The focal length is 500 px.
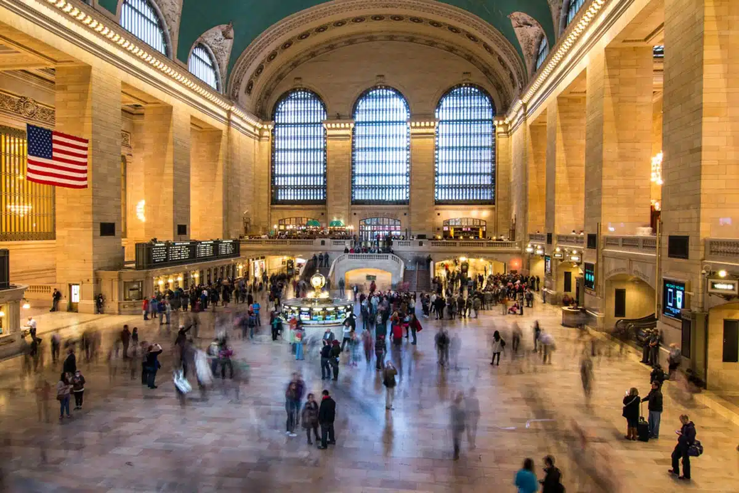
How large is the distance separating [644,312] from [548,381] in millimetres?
8624

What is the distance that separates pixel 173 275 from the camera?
78.7 feet

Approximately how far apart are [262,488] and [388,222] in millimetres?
37353

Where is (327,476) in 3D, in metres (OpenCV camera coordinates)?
(-0.60, 3.33, 7.27)

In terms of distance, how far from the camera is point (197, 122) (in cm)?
3291

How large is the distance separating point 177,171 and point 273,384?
20.7 meters

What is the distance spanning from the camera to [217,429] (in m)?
8.92

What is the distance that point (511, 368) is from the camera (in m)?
13.1

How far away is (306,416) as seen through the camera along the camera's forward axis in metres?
8.20

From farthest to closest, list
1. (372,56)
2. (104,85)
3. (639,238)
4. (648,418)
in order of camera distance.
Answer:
(372,56), (104,85), (639,238), (648,418)

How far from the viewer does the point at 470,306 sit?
20641 millimetres

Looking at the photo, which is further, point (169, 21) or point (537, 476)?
point (169, 21)

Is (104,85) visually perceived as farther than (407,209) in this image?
No

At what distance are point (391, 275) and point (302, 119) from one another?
58.1 feet

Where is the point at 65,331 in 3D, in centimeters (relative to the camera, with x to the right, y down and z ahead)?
(-1022, 287, 1683)

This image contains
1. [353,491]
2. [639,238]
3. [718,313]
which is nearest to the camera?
[353,491]

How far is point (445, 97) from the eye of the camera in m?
42.5

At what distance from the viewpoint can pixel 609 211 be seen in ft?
62.1

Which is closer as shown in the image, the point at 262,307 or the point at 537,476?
the point at 537,476

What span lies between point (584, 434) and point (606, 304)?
10.8 meters

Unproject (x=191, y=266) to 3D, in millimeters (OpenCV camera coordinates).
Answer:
(-9094, 1021, 25531)

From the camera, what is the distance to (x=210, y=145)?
35562 millimetres

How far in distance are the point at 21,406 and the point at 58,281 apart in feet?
41.0
